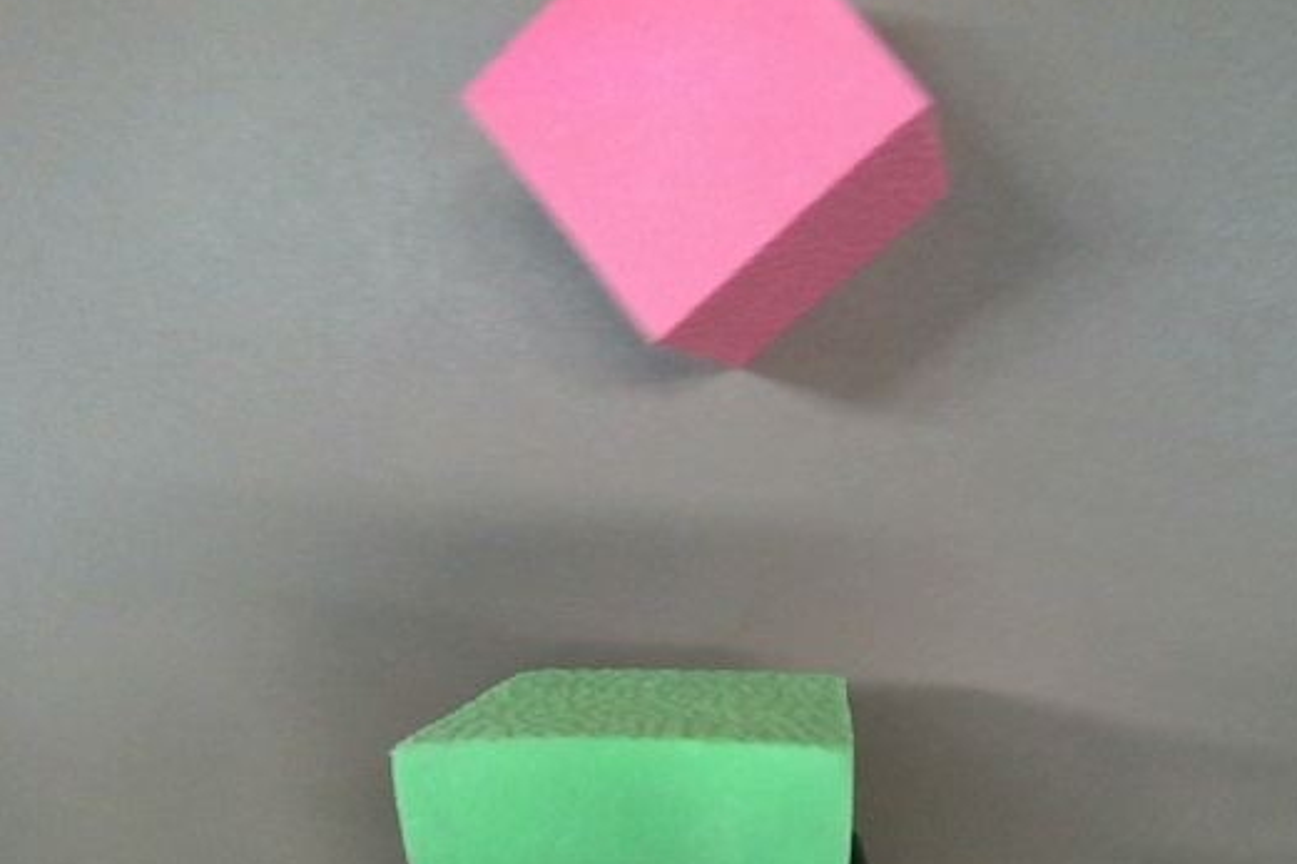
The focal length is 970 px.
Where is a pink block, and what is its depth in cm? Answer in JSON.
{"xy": [700, 108], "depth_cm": 15.9}
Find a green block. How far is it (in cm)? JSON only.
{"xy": [628, 840], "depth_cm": 12.1}
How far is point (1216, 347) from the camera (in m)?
0.198
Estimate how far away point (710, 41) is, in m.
0.158
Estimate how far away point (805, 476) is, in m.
0.223
